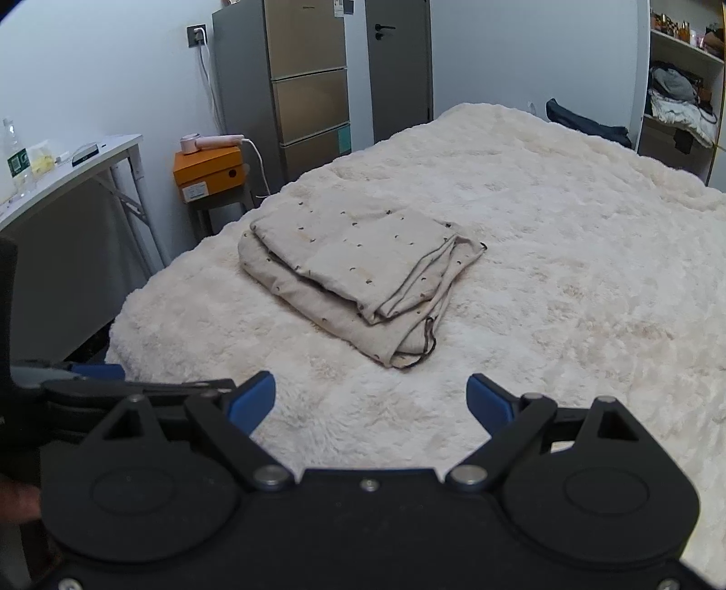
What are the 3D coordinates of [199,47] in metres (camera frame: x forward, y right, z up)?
(0.920, -0.677, 1.021)

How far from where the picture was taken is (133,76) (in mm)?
781

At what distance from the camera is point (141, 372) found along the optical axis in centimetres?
38.6

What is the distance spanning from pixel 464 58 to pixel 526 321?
8.268ft

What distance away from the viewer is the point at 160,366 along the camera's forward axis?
15.06 inches

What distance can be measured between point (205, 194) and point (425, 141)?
705 millimetres

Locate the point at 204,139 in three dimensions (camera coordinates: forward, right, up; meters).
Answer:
(0.966, -0.572, 0.570)

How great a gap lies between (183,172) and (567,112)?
84.90 inches

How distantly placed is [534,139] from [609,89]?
1354 mm

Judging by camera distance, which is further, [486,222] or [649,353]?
[486,222]

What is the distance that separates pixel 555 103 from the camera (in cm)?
168.1

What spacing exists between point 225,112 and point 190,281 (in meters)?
1.005

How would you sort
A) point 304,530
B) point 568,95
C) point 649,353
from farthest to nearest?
point 568,95 → point 649,353 → point 304,530

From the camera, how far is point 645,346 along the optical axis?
344mm

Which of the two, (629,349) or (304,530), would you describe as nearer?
(304,530)

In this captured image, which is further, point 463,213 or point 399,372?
point 463,213

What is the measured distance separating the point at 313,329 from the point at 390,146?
66.7 centimetres

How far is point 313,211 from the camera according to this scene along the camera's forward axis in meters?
0.554

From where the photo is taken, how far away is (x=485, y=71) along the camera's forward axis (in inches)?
77.09

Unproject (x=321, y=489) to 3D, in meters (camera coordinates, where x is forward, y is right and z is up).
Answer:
(0.055, -0.009, -0.034)

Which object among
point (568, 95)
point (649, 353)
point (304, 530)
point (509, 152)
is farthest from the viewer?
point (568, 95)

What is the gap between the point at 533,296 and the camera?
43.1 centimetres

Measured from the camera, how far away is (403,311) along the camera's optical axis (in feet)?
1.310
